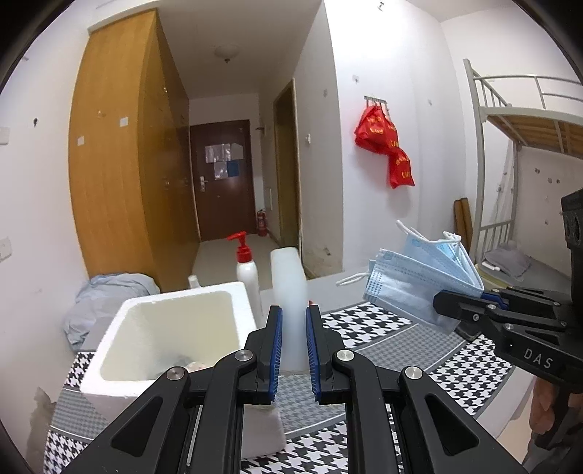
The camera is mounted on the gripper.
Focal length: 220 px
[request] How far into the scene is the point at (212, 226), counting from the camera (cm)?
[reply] 372.6 cm
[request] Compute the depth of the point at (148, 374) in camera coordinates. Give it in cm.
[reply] 21.8 cm
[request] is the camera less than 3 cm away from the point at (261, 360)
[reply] no
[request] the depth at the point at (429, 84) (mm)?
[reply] 1311 mm
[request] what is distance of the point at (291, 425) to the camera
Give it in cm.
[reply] 23.5 cm
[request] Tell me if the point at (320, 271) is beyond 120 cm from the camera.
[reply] yes
